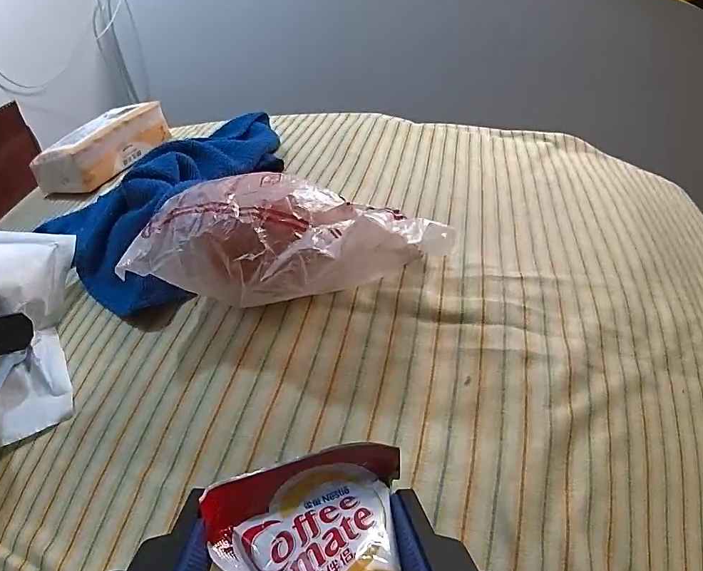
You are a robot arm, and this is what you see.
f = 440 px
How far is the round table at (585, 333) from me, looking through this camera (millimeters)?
170 millimeters
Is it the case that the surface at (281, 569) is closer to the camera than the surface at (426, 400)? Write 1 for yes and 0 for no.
1
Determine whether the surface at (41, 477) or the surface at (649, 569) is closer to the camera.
the surface at (649, 569)
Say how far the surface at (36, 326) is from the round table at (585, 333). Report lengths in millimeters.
261 millimeters
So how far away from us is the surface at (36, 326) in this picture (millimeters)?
183 millimeters
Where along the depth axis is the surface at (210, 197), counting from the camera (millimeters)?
148 millimeters
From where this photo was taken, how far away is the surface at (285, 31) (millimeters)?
642 millimeters
